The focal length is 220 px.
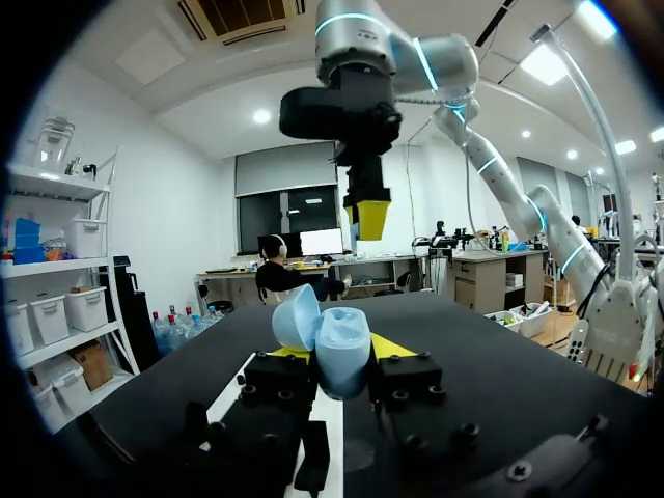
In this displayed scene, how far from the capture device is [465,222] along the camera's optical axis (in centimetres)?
273.0

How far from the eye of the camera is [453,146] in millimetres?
2703

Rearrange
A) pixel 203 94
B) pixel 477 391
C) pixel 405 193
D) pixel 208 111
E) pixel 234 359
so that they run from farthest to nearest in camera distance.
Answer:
1. pixel 405 193
2. pixel 208 111
3. pixel 203 94
4. pixel 234 359
5. pixel 477 391

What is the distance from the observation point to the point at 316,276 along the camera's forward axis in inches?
83.46

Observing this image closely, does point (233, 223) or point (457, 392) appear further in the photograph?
point (233, 223)

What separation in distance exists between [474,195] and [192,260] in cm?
406.5

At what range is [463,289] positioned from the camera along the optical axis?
1.676 meters

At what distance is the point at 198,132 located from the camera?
1.943 metres

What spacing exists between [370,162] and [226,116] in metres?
2.558

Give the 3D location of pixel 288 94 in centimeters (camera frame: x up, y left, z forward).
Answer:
(14.4, 4.8, 15.7)

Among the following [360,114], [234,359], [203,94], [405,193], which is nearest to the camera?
[360,114]

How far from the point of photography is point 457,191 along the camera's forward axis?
2.721 meters

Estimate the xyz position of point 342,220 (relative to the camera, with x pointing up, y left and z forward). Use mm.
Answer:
(459, -13, 3042)

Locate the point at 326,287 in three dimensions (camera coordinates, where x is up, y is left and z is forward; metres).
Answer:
(-0.303, 0.137, 1.891)

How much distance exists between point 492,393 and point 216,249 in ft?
11.102

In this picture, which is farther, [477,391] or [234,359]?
[234,359]

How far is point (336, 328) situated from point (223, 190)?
3.626 meters

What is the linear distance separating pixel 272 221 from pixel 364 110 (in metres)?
3.196

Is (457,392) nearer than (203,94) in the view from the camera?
Yes

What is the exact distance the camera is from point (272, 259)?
1769mm

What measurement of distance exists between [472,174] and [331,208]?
2305 millimetres

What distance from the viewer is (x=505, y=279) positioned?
1458mm

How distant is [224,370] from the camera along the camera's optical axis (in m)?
0.278
